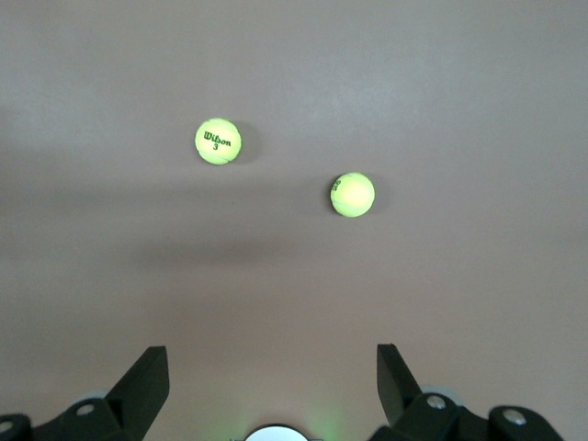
Measured from the camera, pixel (451, 255) is 24.5 inches away.
The direct distance between pixel (95, 288) and pixel (476, 167) works out to 27.4 inches.
Of the two, pixel (432, 412) and pixel (476, 167), the farther is pixel (476, 167).
Along the camera's viewing axis, pixel (20, 426) is 3.8 inches out.
